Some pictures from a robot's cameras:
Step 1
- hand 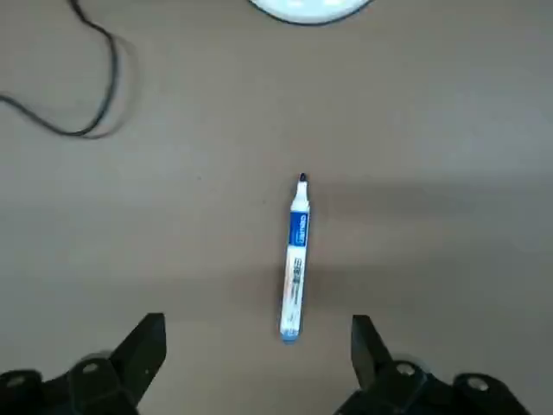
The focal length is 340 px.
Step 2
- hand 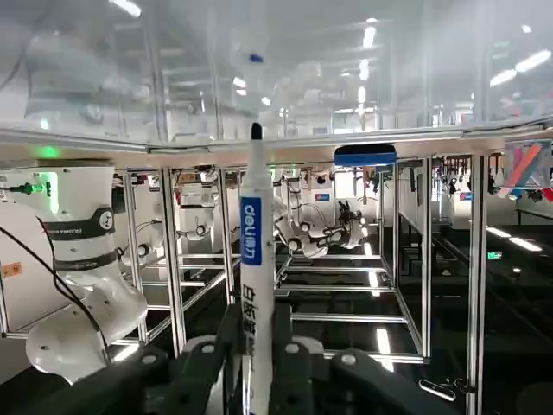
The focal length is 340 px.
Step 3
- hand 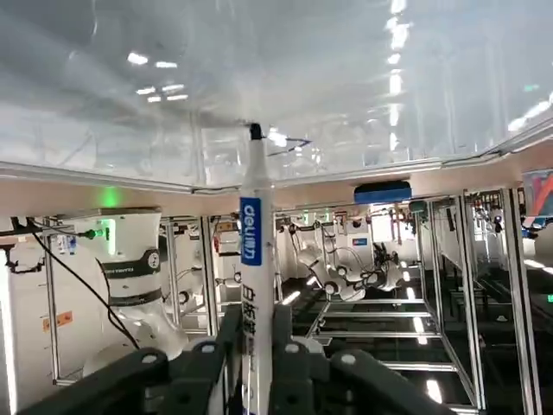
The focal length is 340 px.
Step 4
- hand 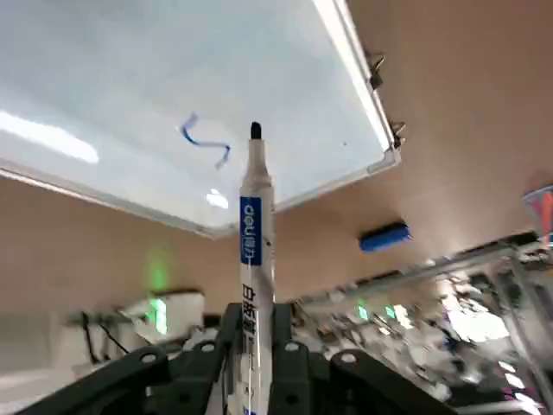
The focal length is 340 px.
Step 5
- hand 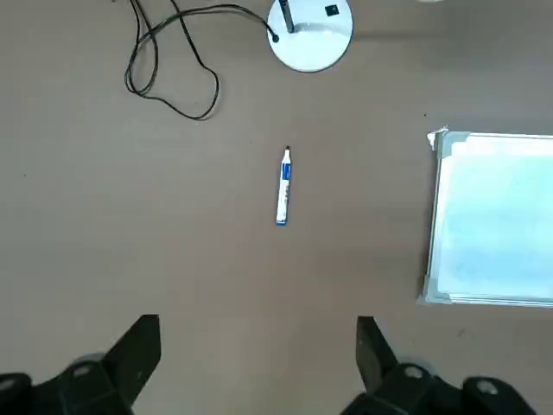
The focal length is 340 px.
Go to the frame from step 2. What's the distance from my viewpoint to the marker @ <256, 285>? About 130 mm.
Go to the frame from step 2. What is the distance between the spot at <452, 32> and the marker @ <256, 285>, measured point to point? I get 112 mm.
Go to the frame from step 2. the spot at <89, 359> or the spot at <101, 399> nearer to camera That would be the spot at <101, 399>.
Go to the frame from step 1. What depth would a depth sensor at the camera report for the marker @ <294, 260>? About 268 mm from the camera.
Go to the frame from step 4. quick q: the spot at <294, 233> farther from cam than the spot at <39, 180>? Yes.
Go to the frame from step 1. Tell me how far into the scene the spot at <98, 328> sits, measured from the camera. About 286 mm.
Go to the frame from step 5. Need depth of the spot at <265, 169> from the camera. Depth: 585 mm.
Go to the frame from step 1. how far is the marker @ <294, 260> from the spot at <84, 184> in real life It comes to 184 mm.
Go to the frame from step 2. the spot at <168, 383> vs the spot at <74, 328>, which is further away Farther: the spot at <74, 328>
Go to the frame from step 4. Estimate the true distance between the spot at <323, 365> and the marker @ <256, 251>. About 47 mm, straight-line.
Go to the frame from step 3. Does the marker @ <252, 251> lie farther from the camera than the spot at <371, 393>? Yes.
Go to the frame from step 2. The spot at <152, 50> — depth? Its depth is about 115 mm.
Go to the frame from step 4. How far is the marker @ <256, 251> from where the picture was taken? Its depth is about 131 mm.
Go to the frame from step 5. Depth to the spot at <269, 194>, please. 590 mm or so.
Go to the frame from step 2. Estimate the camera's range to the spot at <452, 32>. Looks like 109 mm.
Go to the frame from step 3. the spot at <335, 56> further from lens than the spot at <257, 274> No.
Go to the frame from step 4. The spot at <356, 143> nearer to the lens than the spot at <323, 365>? No.
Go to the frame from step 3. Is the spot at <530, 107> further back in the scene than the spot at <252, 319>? Yes.
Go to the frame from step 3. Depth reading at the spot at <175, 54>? It's 90 mm away.
